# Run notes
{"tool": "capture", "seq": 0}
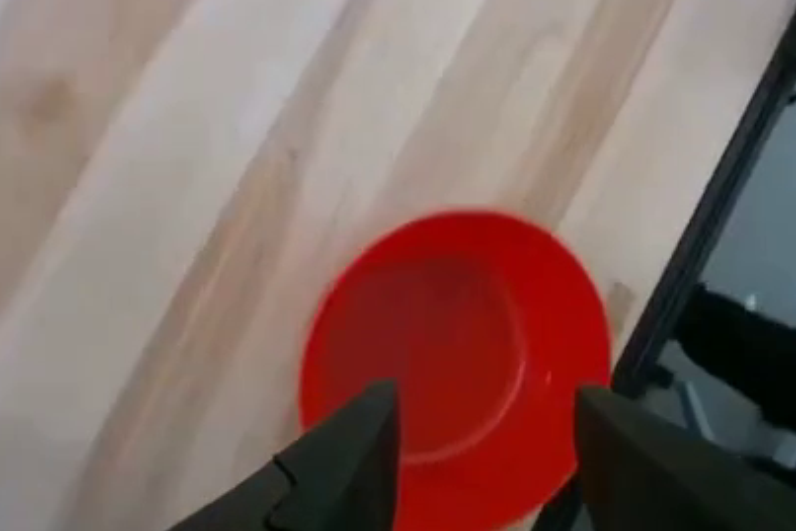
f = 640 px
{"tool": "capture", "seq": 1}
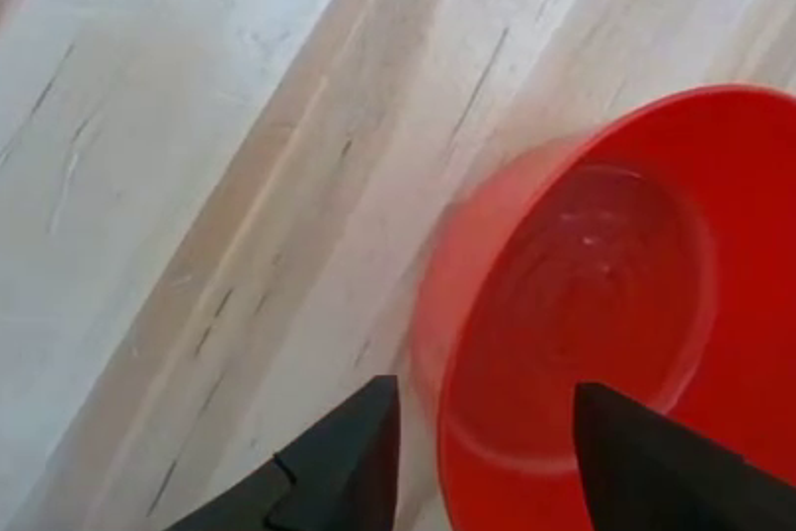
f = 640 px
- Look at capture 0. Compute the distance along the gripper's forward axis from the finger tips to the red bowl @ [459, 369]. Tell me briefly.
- About 0.151 m.
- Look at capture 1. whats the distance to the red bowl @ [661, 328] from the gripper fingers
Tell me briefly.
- Close to 0.107 m.
